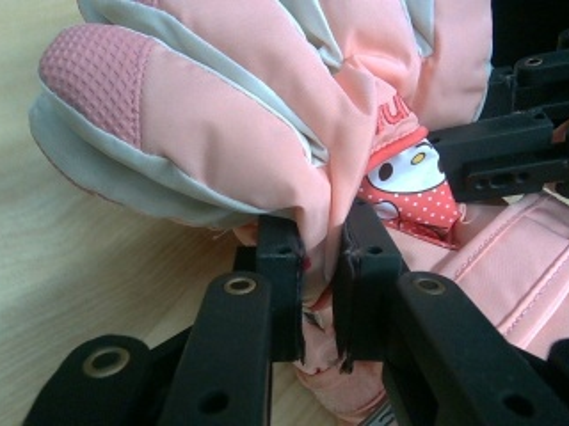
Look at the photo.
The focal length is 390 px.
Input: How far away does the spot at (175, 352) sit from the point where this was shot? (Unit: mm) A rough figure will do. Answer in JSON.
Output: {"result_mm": 64}
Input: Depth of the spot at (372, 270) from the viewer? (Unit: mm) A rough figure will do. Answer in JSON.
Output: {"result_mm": 74}
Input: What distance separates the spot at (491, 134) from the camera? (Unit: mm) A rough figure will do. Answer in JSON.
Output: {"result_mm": 92}
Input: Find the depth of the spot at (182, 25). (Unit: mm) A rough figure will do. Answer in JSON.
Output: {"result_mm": 73}
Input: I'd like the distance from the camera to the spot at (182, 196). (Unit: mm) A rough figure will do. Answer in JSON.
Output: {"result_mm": 88}
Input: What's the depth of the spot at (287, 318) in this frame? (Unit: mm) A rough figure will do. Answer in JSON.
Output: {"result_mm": 80}
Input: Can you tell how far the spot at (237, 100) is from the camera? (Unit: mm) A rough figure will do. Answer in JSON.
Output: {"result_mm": 75}
